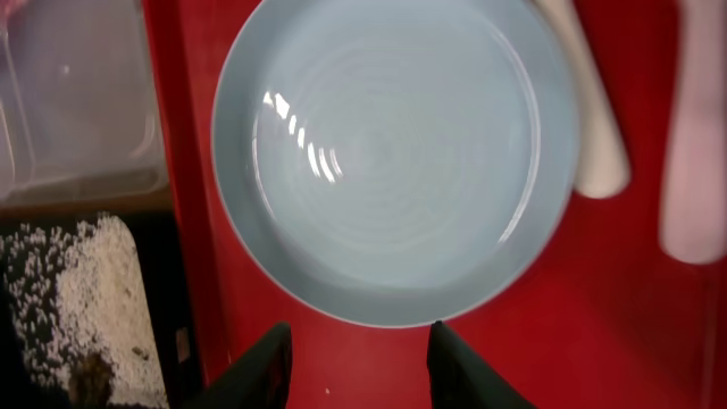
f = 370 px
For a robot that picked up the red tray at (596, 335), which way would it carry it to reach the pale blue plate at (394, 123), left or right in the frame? left
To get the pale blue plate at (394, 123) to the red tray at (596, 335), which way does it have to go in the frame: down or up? down
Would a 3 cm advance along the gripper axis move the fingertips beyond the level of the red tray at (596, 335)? No
